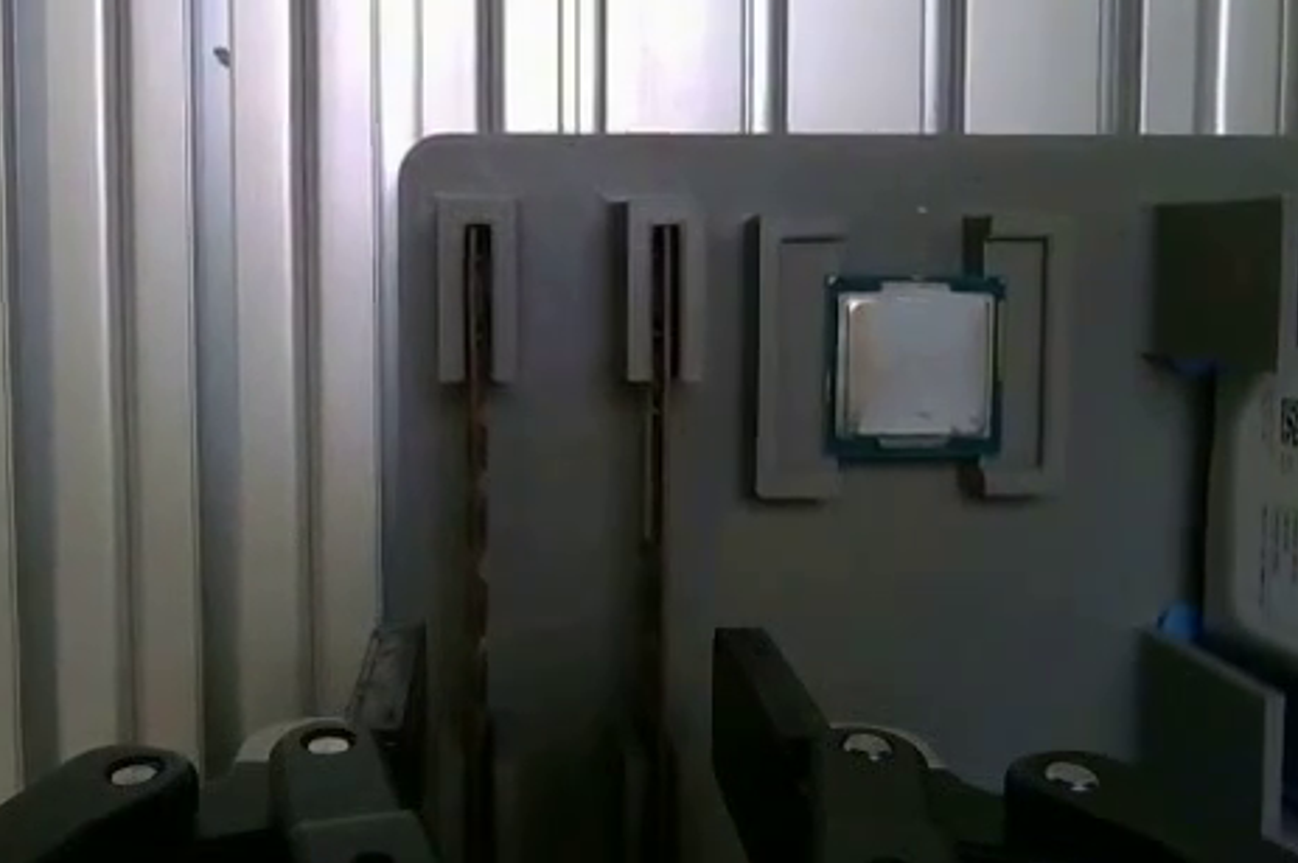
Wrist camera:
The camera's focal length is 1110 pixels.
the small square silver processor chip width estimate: 3.3cm.
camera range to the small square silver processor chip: 22.3cm.
